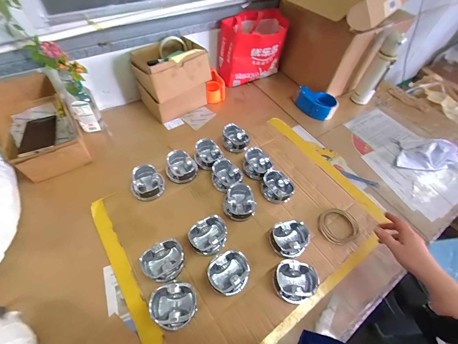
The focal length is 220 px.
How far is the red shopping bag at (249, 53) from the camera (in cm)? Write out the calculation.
Edges: (251, 10), (251, 81)
Real size ≈ 27.0 cm
Apparent size = 81 - 10 = 71 px
Distance = focal length × real size / apparent size = 220 × 27.0 / 71 = 83.7 cm
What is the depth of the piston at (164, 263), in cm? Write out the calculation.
Edges: (139, 260), (184, 260)
Real size ≈ 9.8 cm
Apparent size = 184 - 139 = 45 px
Distance = focal length × real size / apparent size = 220 × 9.8 / 45 = 47.9 cm
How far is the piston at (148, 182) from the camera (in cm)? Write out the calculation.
Edges: (148, 164), (148, 201)
Real size ≈ 9.6 cm
Apparent size = 201 - 164 = 37 px
Distance = focal length × real size / apparent size = 220 × 9.6 / 37 = 57.1 cm
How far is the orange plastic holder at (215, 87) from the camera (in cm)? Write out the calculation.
Edges: (213, 67), (213, 103)
Real size ≈ 13.6 cm
Apparent size = 103 - 67 = 36 px
Distance = focal length × real size / apparent size = 220 × 13.6 / 36 = 83.1 cm
